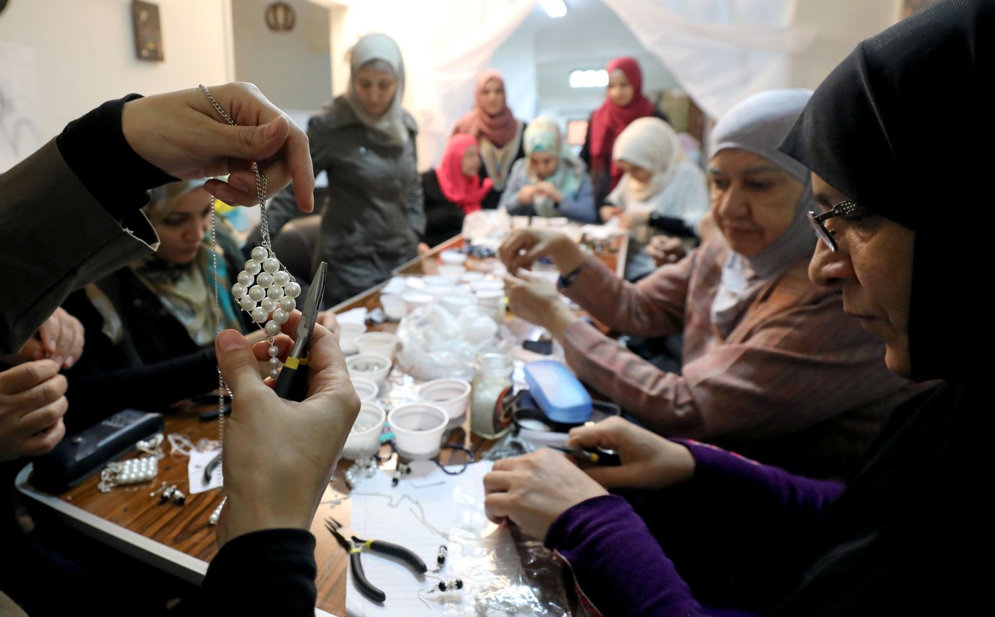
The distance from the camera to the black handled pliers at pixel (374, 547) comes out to 58.4 centimeters.
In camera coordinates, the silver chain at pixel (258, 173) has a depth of 54.2 centimeters.
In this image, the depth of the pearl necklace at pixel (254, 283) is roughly 54.9 centimeters.
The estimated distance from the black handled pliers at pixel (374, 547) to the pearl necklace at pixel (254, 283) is 25.5 centimeters.
